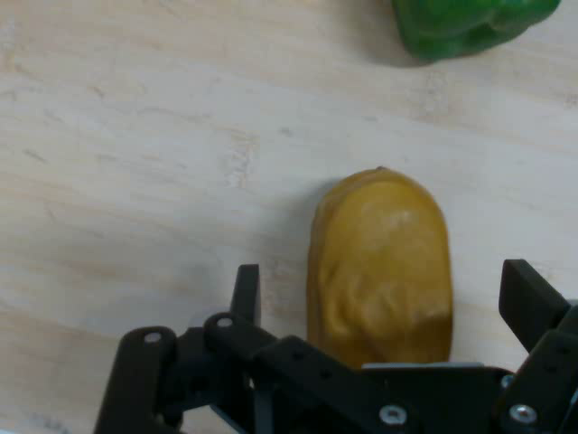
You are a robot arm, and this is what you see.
I need the actual distance from the green bell pepper at (469, 23) to the potato at (381, 269), not the on-screen one. Answer in cm.

9.6 cm.

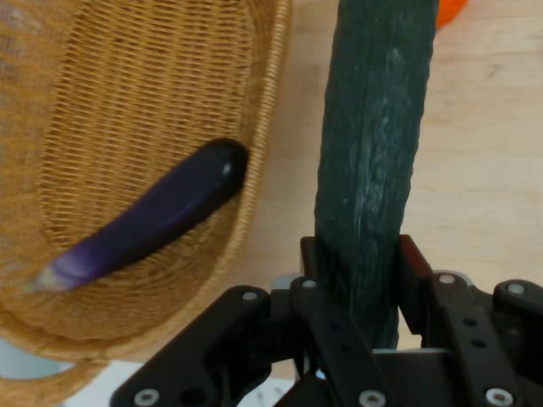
I need the actual distance from the spot at (256, 355) to the cucumber at (371, 161), not the on-screen one. Answer in cm.

7.3 cm.

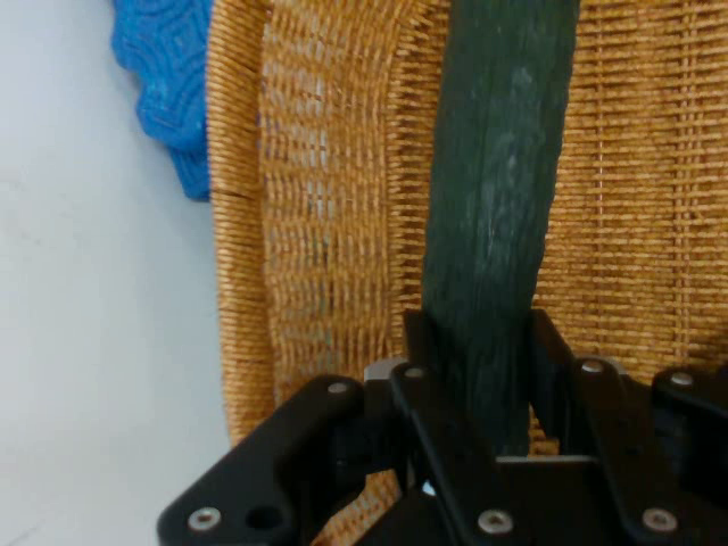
I need the actual distance from the cucumber at (495, 205) to the spot at (337, 451), not the on-screen one. Answer in cm.

7.5 cm.

